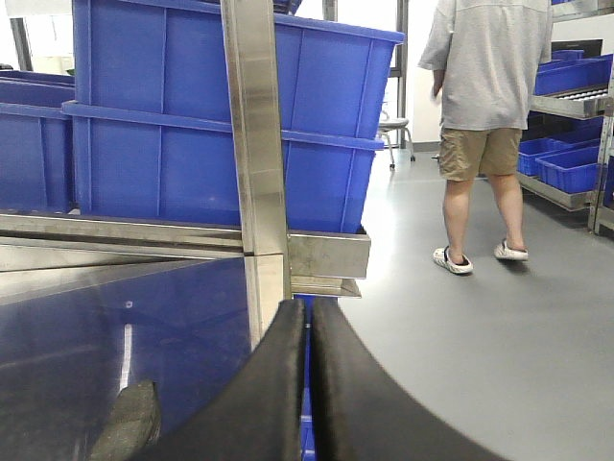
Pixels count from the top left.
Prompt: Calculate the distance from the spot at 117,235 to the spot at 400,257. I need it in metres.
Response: 2.328

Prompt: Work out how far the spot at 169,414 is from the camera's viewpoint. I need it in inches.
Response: 14.2

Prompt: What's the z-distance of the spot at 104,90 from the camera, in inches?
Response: 26.8

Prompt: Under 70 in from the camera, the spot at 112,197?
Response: yes

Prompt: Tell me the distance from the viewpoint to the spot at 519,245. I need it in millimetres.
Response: 2696

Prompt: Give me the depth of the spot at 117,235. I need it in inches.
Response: 27.6

